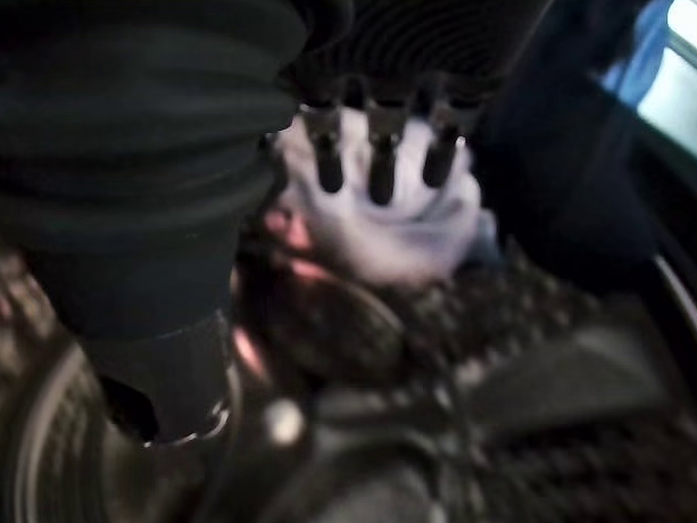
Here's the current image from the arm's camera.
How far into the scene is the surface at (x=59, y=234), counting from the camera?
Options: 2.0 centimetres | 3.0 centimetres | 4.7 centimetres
4.7 centimetres
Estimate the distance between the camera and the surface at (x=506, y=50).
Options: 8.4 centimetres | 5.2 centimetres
8.4 centimetres
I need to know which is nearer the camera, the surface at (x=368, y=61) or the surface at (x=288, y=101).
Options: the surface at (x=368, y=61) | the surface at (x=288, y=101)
the surface at (x=288, y=101)
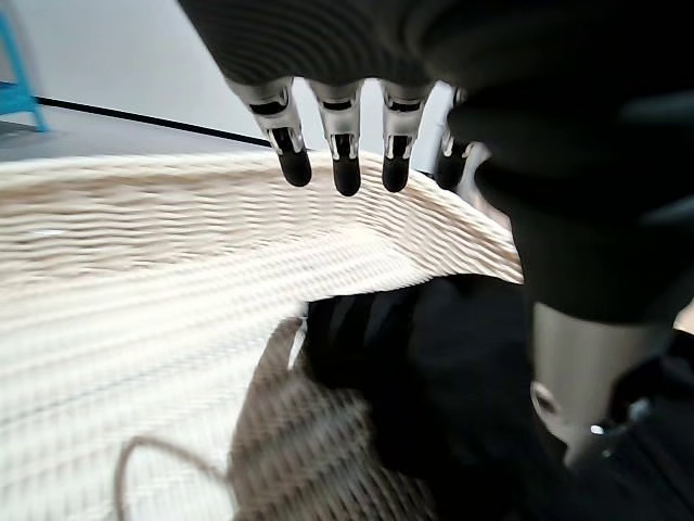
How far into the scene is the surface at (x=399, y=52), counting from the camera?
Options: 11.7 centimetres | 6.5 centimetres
6.5 centimetres
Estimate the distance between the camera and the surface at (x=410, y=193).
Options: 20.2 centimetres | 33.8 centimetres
33.8 centimetres
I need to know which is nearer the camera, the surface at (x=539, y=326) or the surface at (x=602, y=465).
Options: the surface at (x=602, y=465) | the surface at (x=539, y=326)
the surface at (x=539, y=326)
